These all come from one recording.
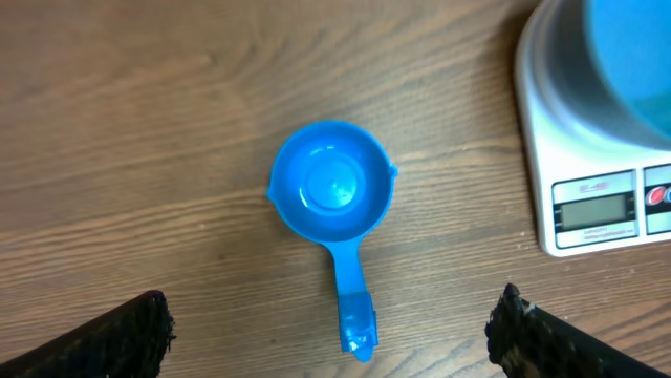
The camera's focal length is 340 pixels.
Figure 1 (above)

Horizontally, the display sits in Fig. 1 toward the right.
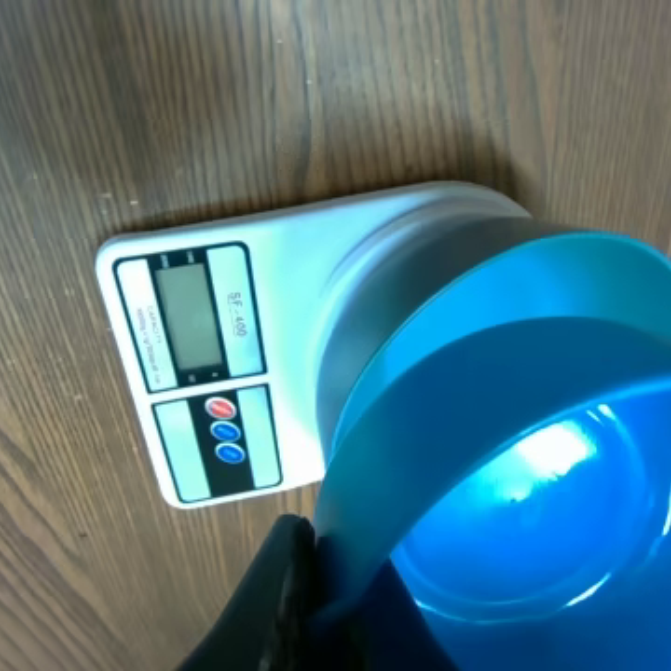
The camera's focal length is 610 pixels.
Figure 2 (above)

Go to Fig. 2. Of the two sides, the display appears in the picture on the left.
